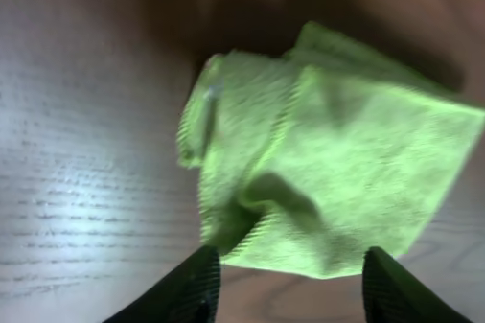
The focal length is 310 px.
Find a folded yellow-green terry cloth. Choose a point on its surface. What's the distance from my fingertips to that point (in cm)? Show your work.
Where the fingertips would meet: at (285, 261), depth ≈ 9.5 cm
Folded yellow-green terry cloth: at (334, 160), depth ≈ 14.3 cm
Forward = object depth − fingertip depth = 14.3 − 9.5 = 4.8 cm
Right of the fingertips ≈ 2.2 cm
Down from the fingertips ≈ -2.9 cm
Distance = √(forward² + right² + down²) = √(4.8² + 2.2² + (-2.9)²) = 6.0 cm
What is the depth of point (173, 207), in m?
0.160
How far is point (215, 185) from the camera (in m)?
0.130
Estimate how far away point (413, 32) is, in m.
0.177
